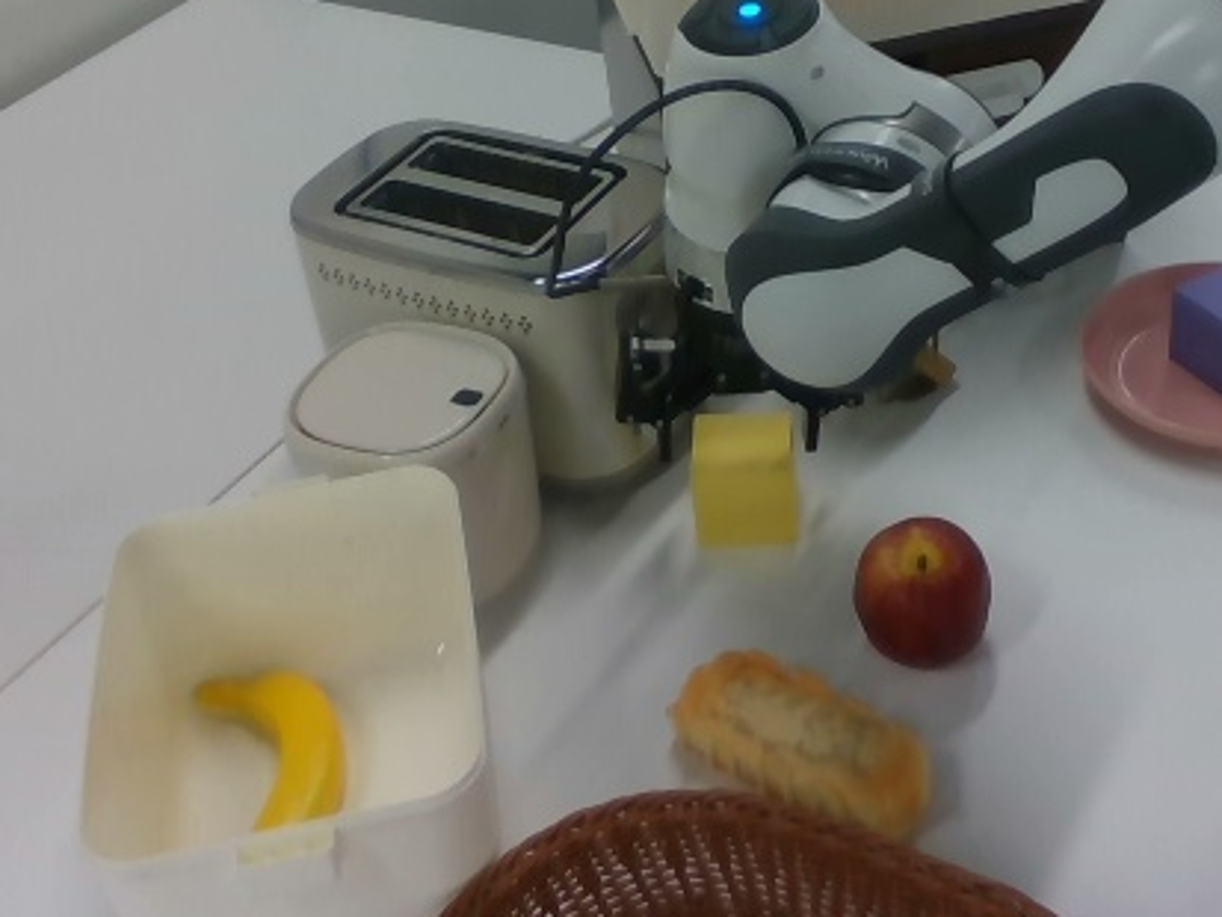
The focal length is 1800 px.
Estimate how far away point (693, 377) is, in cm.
106.2
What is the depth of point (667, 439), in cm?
110.2
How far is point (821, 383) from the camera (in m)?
0.842
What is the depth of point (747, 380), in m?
1.069
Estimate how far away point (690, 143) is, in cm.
90.5
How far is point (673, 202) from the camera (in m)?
0.957
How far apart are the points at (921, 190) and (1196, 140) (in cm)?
12.3
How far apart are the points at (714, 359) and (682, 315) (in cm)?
3.1
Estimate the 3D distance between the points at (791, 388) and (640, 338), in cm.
9.5
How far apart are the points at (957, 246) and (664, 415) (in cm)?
35.6
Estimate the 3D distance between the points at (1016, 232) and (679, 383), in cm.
36.9
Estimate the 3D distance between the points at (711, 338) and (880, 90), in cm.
20.3
